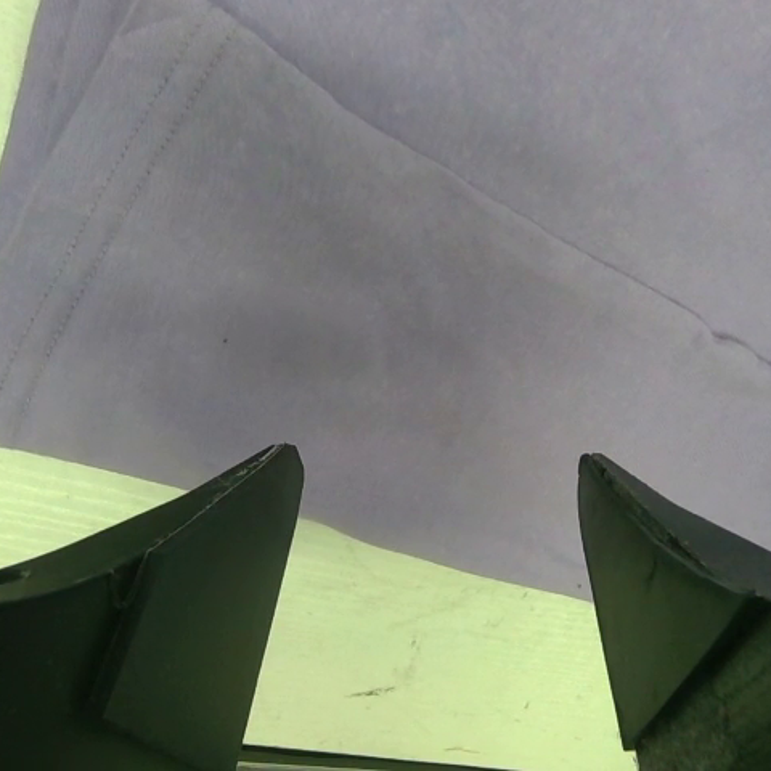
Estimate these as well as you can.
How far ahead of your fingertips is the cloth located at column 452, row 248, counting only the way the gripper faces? 7.0 cm
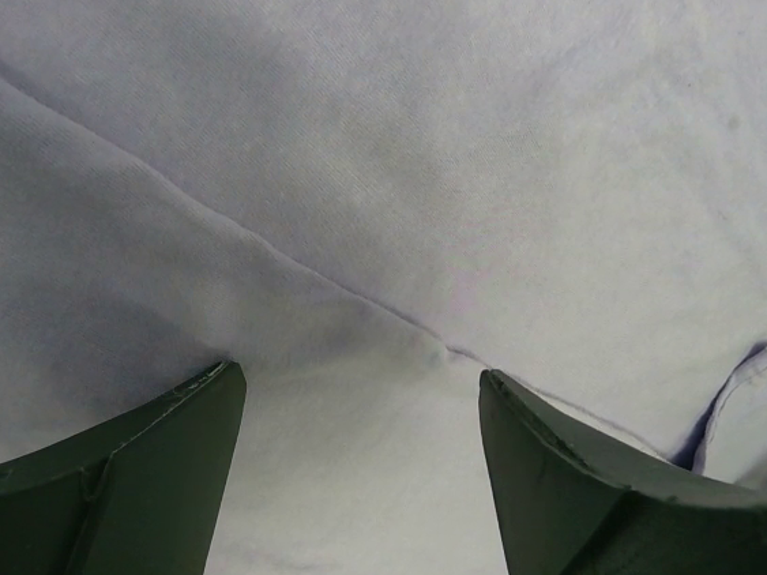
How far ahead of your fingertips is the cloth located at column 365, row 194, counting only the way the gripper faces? 3.3 cm
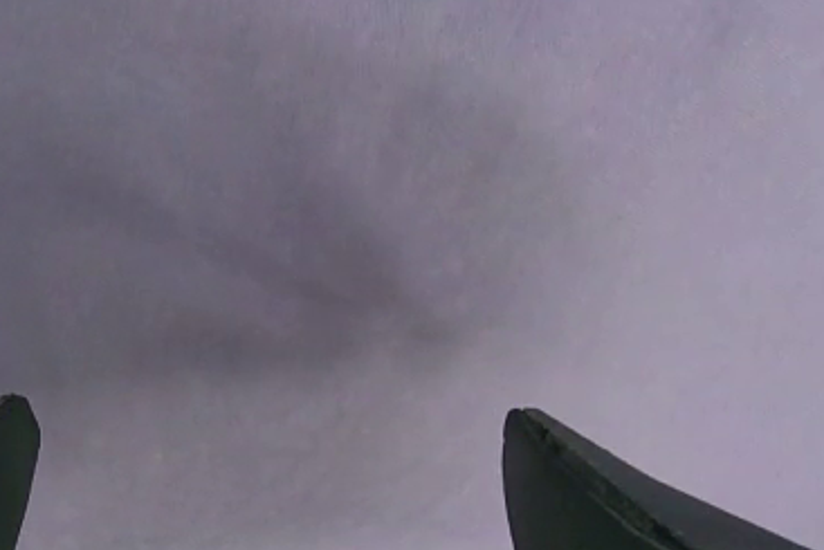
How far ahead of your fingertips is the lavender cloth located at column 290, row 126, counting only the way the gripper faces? 4.1 cm
